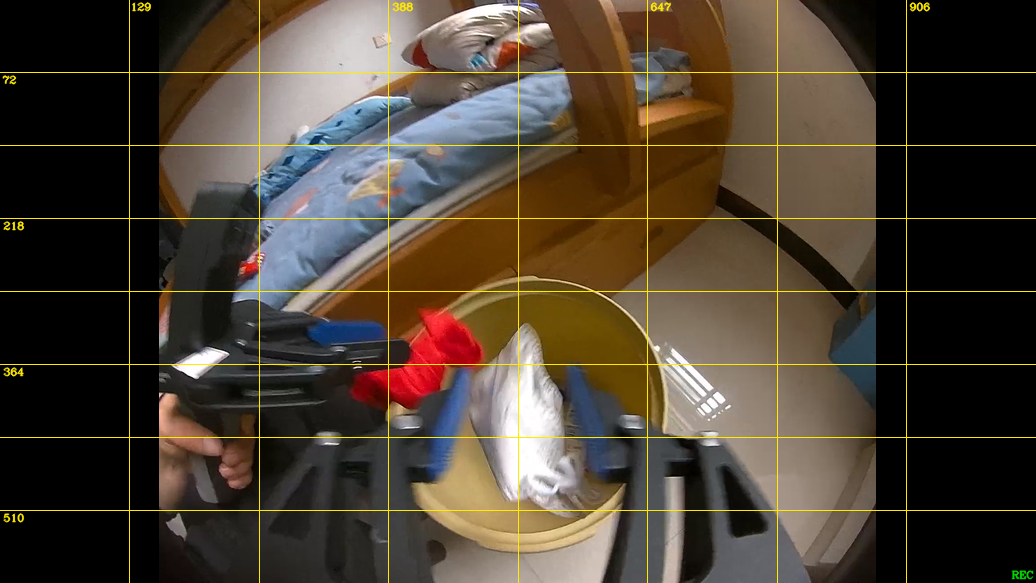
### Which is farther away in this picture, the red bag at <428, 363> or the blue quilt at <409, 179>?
The blue quilt

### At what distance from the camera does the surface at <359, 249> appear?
Roughly 303 millimetres

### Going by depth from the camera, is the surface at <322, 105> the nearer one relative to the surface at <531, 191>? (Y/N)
N

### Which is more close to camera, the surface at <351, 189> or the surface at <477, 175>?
The surface at <477, 175>

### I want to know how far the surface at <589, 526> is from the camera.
Roughly 155 millimetres

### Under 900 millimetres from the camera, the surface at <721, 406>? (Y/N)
Y

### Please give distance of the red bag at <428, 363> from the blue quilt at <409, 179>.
Roughly 246 millimetres

